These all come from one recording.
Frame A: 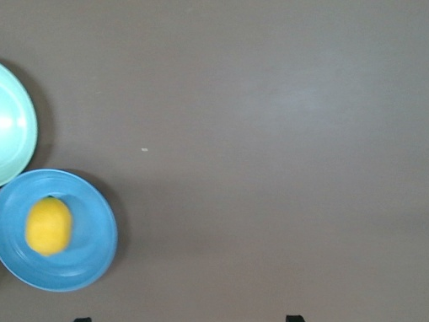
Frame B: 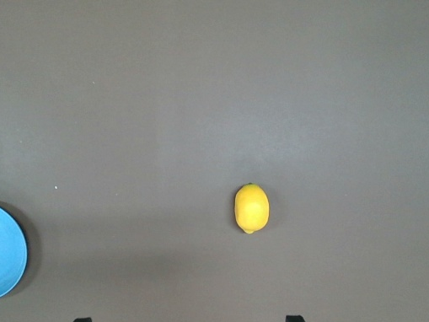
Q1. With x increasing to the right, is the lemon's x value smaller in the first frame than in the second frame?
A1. yes

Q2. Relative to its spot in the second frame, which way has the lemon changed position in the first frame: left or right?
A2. left

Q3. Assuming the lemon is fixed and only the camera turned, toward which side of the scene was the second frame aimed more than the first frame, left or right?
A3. left

